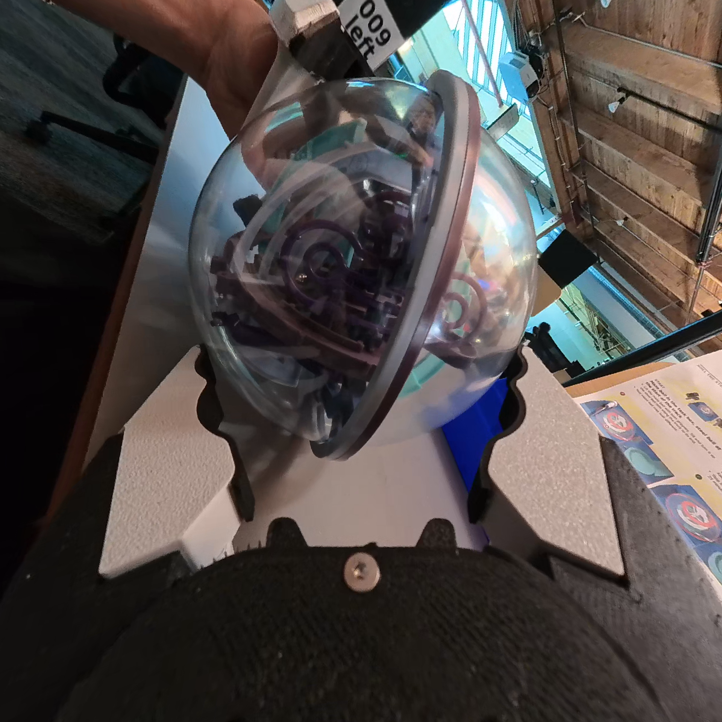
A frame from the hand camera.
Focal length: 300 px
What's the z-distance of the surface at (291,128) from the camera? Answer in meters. It's 0.100 meters away.
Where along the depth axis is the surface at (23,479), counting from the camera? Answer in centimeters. 12.1 centimeters or so.
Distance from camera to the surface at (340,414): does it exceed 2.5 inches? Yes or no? yes
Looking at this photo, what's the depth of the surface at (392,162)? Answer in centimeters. It's about 8.8 centimeters away.
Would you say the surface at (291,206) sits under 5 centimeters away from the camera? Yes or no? no
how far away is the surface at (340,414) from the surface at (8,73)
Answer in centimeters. Estimated: 190.2 centimeters.
